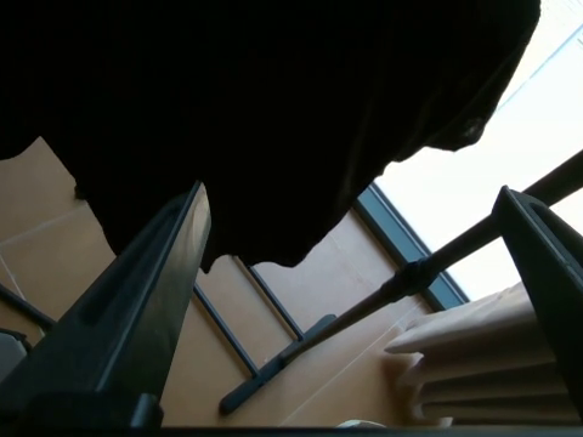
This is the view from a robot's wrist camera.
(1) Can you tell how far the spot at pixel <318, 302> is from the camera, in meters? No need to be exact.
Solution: 1.23 meters.
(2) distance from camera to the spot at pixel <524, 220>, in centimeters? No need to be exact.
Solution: 11 centimeters.
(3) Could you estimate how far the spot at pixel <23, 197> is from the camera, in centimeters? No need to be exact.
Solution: 117 centimeters.
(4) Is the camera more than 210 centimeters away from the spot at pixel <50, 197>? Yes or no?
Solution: No.
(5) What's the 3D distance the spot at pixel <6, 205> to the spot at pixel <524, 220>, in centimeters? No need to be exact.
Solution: 136 centimeters.
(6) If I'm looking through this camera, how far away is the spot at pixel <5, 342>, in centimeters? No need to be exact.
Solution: 81 centimeters.
